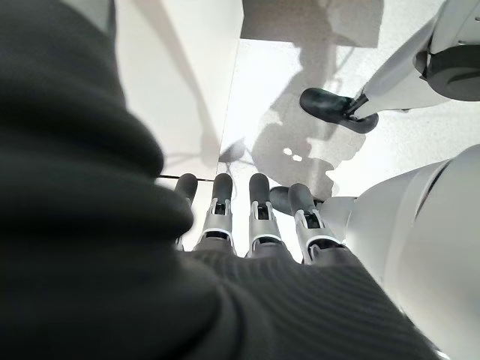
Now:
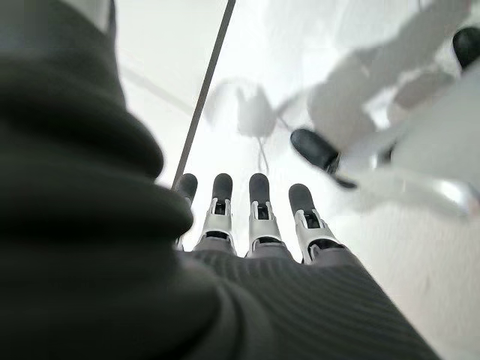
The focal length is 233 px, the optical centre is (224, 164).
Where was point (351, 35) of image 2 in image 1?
[344, 82]
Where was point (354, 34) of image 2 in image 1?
[346, 80]
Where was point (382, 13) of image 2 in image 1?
[367, 60]
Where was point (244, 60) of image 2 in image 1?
[251, 117]
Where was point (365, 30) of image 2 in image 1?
[355, 76]
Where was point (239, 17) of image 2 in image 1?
[239, 81]
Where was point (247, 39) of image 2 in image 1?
[250, 98]
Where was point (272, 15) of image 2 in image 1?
[269, 75]
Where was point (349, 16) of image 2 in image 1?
[338, 67]
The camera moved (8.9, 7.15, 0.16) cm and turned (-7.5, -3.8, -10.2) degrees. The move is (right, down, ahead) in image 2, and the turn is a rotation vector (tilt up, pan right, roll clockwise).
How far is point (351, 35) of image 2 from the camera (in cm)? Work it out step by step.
Match in image 1: (344, 82)
Lens distortion: too large to triangulate
Depth by eye ≈ 55.3 cm
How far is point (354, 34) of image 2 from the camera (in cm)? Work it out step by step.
Match in image 1: (346, 80)
Lens distortion: too large to triangulate
Depth by eye ≈ 55.2 cm
